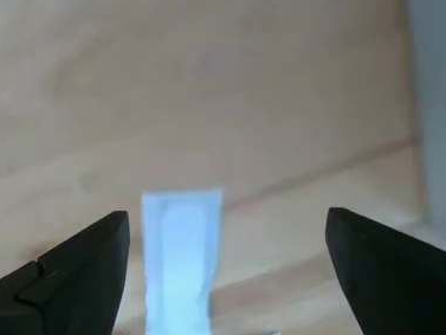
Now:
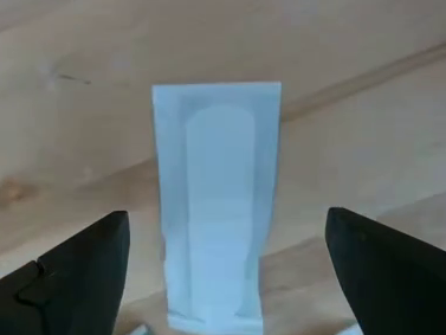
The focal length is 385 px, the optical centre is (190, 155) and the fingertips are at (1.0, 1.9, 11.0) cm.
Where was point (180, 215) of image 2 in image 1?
[157, 267]
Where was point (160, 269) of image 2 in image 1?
[142, 300]
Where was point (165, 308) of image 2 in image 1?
[144, 325]
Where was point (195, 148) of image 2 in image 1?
[168, 228]
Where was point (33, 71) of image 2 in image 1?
[66, 183]
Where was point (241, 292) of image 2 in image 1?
[196, 314]
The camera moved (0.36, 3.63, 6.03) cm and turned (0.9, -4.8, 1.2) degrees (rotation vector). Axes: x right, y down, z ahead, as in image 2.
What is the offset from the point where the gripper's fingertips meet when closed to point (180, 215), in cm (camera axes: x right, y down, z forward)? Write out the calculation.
Same point in image 1: (157, 267)
Lens distortion: small
With the camera's turn undone = (157, 267) rotated by (-0.9, 4.8, -1.2) degrees = (192, 274)
Parallax in y = 274 - 215 = 59 px
Pixels from centre = 274 - 155 = 119 px
Depth = (focal length * move down - pixels from centre * move ahead) / parallax = (385 * 3.63 - 119 * 6.03) / 59 = (1397.55 - 717.57) / 59 = 679.98 / 59 = 11.5 cm
Right of the camera = (x - centre x) * depth / focal length = (180 - 190) * 11.5 / 385 = -0.3 cm
Down from the camera = (y - centre y) * depth / focal length = (215 - 155) * 11.5 / 385 = 1.8 cm
Offset = (right, down, depth) - fingertips = (-0.3, 1.8, 11.5) - (1.0, 1.9, 11.0) = (-1.3, -0.1, 0.5) cm
Between the fingers? maybe
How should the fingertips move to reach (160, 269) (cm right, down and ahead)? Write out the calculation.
Same point in image 1: (142, 300)
Lens distortion: small
With the camera's turn undone = (142, 300) rotated by (-0.9, 4.8, -1.2) degrees = (177, 307)
Parallax in y = 307 - 269 = 38 px
Pixels from centre = 307 - 155 = 152 px
Depth = (focal length * move down - pixels from centre * move ahead) / parallax = (385 * 3.63 - 152 * 6.03) / 38 = (1397.55 - 916.56) / 38 = 480.99 / 38 = 12.7 cm
Right of the camera = (x - centre x) * depth / focal length = (160 - 190) * 12.7 / 385 = -1.0 cm
Down from the camera = (y - centre y) * depth / focal length = (269 - 155) * 12.7 / 385 = 3.8 cm
Offset = (right, down, depth) - fingertips = (-1.0, 3.8, 12.7) - (1.0, 1.9, 11.0) = (-2.0, 1.9, 1.7) cm
Between the fingers? no
